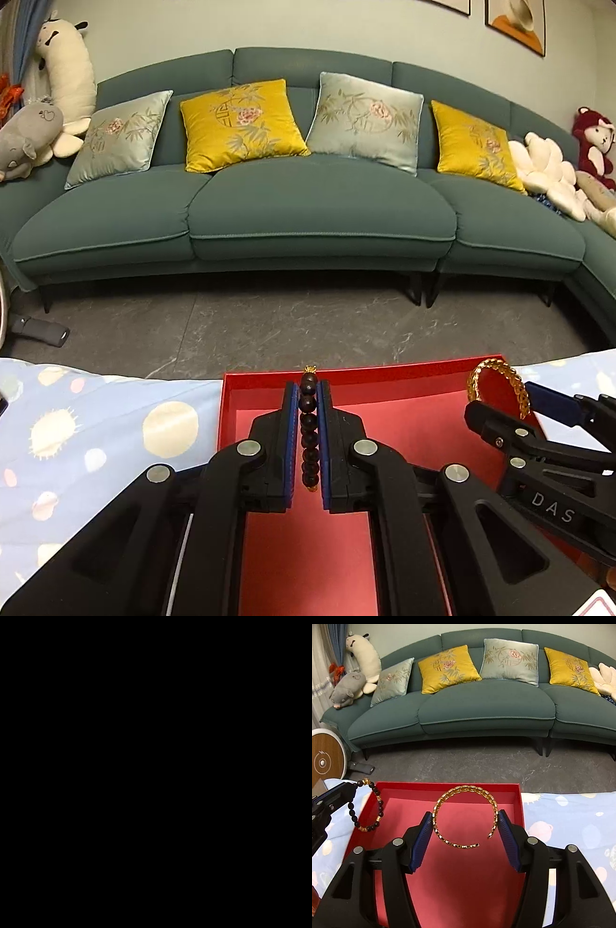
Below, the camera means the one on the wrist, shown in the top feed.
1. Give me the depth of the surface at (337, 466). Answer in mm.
69 millimetres
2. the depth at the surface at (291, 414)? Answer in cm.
9.3 centimetres
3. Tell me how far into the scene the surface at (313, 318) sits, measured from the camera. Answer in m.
0.888 metres
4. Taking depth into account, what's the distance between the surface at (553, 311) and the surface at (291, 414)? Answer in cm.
143.6 centimetres
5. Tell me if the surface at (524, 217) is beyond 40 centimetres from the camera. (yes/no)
yes
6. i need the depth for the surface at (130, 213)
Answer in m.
0.633 metres
